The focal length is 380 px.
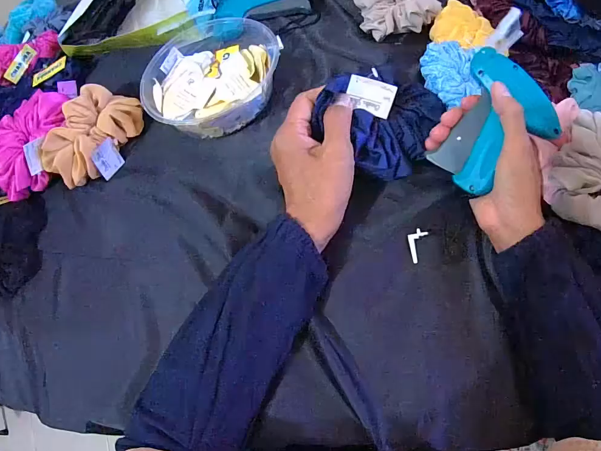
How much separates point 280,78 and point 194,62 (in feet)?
0.328

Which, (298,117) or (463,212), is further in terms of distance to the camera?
(463,212)

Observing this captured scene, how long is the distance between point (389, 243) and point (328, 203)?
0.080 metres

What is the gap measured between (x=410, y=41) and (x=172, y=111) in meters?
0.297

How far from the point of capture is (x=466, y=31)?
364 mm

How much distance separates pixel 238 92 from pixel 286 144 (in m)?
0.105

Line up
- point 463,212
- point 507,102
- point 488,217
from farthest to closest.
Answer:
point 463,212, point 488,217, point 507,102

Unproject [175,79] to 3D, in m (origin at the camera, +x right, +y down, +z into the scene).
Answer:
(-0.139, -0.162, 0.372)

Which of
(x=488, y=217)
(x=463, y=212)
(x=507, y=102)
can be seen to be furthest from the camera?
(x=463, y=212)

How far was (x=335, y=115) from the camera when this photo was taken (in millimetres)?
296

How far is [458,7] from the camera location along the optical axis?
370mm

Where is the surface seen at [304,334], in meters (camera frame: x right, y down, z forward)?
(0.003, 0.090, 0.302)

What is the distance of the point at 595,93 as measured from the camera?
0.289 meters

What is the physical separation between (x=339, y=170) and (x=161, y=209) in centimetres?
18.8

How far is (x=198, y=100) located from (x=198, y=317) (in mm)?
216

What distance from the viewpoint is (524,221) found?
26.3cm

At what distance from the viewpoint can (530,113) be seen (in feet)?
0.862

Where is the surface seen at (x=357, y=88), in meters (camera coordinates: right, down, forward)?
(0.045, -0.119, 0.305)

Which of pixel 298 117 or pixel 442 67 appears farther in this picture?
pixel 442 67

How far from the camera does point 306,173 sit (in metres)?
0.287

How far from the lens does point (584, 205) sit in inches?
10.22

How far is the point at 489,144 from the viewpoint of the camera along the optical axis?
288mm

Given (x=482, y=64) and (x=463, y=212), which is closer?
(x=482, y=64)
